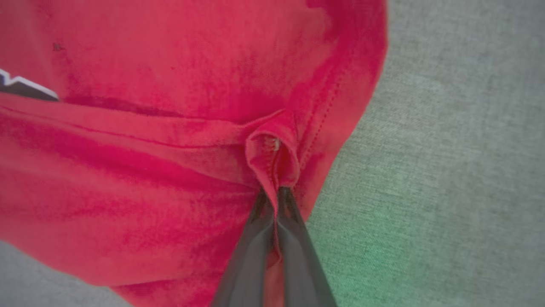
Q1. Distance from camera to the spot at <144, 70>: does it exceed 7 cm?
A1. yes

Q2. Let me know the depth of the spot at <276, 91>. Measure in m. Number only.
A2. 0.093

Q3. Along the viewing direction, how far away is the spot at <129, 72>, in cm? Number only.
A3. 10.0

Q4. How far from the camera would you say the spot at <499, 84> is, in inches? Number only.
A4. 3.5

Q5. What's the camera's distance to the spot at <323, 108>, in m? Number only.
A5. 0.088

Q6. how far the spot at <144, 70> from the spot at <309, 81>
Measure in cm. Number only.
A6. 7.8

